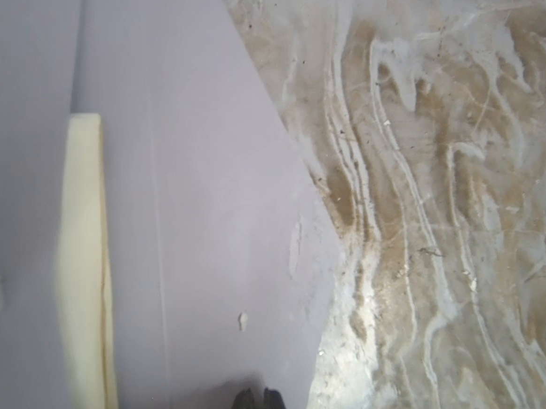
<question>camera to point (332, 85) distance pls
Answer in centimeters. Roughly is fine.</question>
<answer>12 cm</answer>
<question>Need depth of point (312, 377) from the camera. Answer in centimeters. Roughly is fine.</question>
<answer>10 cm</answer>
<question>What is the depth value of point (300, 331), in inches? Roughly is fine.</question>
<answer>4 in</answer>
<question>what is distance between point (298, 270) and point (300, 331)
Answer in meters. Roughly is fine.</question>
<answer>0.02 m</answer>
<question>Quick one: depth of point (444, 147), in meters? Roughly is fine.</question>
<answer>0.13 m</answer>
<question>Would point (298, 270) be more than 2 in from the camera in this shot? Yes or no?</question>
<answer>yes</answer>
